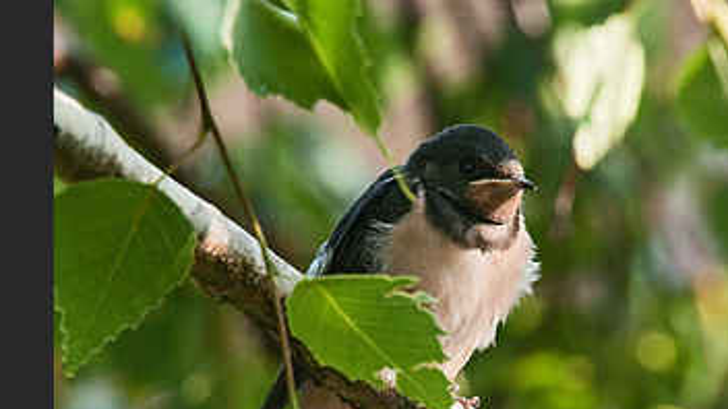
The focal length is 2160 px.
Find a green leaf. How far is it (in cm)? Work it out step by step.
Location: (114, 261)
Edges: (69, 374), (143, 184)
Apparent size = sqrt((143 - 69)^2 + (374 - 184)^2) = 204 px
Actual size ≈ 5.1 cm
Depth = focal length * actual size / apparent size = 2160 * 5.1 / 204 = 54.0 cm
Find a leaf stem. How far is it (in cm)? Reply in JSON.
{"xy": [265, 257], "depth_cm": 56.3}
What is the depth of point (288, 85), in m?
0.561
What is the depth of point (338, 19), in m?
0.545
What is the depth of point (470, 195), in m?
0.778
